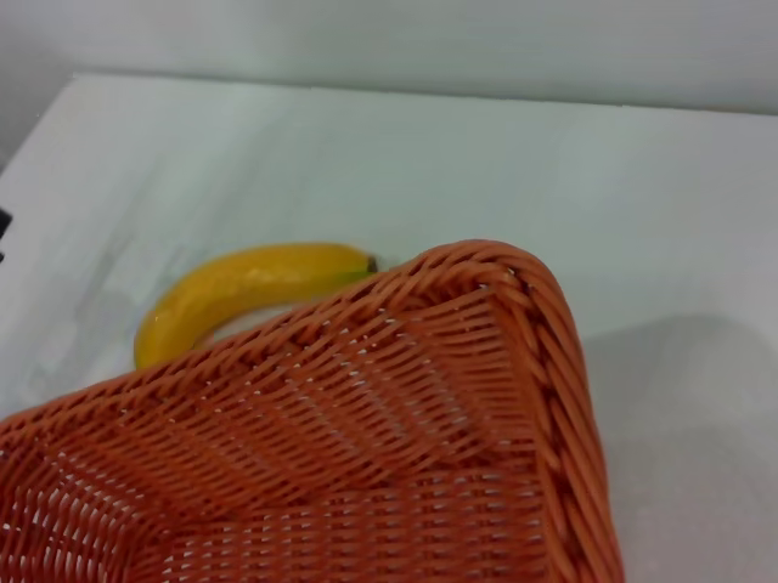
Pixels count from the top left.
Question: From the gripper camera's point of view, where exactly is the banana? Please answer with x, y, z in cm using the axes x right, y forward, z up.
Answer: (-9.6, 45.6, 0.7)

